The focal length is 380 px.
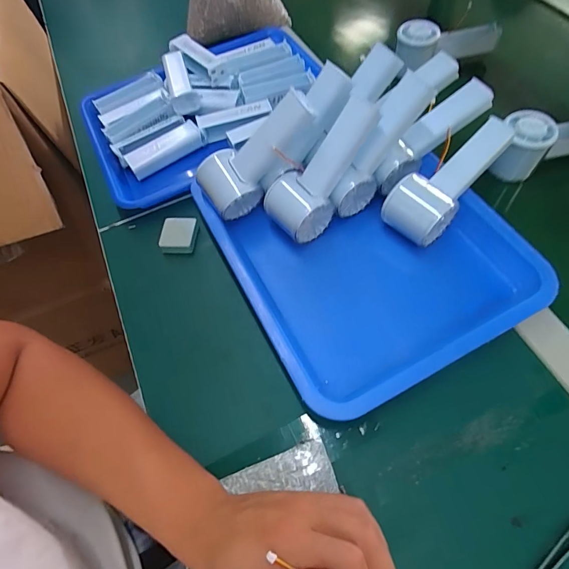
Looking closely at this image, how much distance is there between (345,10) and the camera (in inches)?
71.58

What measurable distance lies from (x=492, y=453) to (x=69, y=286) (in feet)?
2.550

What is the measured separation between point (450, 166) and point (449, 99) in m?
0.087

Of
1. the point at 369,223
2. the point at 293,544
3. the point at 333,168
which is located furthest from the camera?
the point at 369,223

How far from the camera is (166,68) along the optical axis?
21.65 inches

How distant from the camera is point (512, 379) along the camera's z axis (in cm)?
34.1

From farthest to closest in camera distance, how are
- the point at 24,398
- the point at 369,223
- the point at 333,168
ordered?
the point at 369,223 > the point at 333,168 > the point at 24,398

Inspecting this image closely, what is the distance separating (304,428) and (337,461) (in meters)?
0.038

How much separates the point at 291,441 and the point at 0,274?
0.666 meters

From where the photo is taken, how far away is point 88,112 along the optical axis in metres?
0.551

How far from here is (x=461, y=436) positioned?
323mm

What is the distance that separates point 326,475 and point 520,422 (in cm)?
17.1

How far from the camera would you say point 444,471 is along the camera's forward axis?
0.311m

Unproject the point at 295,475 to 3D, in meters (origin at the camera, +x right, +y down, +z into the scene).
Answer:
(0.009, 0.159, 0.319)

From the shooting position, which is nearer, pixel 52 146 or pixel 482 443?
pixel 482 443

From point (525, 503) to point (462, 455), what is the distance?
5.2 cm

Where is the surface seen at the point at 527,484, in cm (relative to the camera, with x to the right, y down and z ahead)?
(19.2, 15.8, 30.1)

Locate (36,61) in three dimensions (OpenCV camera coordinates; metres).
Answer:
(-0.420, -0.378, 0.647)

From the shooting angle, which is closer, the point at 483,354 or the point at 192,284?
the point at 483,354

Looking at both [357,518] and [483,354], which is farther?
[483,354]

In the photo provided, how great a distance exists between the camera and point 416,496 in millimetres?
303

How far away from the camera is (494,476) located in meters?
0.307

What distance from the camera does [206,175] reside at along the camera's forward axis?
42.1 cm
